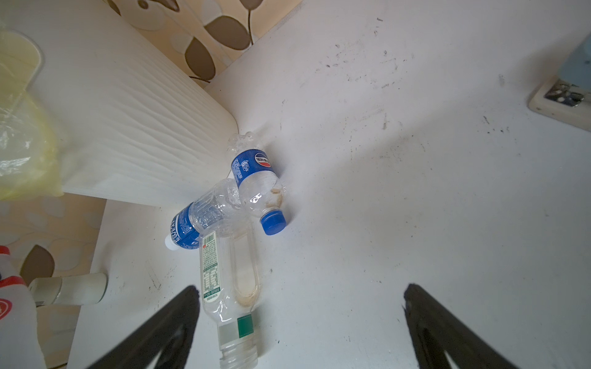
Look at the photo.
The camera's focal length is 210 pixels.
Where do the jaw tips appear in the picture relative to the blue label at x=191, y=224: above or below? Below
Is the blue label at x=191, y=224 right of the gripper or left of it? Left
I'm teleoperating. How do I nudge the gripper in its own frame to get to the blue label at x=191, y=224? Left: 16.7 centimeters, down: 10.7 centimeters, forward: 18.9 centimeters
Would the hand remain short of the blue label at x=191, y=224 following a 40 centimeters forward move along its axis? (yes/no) No
